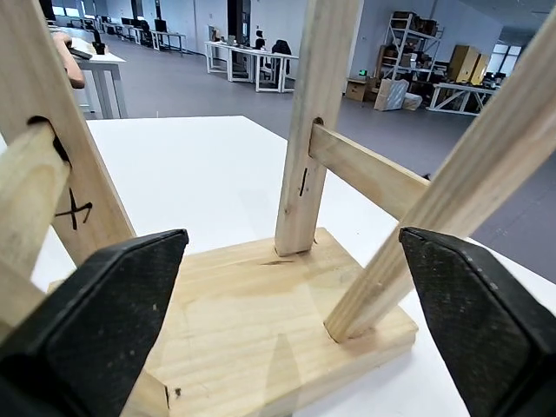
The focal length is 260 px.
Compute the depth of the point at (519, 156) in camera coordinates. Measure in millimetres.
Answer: 92 mm
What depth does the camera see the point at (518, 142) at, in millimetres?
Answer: 88 mm
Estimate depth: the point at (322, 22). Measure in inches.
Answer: 6.4 in
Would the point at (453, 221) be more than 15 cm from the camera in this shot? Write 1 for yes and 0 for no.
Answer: 0
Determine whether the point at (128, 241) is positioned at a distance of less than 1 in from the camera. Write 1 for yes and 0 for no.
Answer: 0
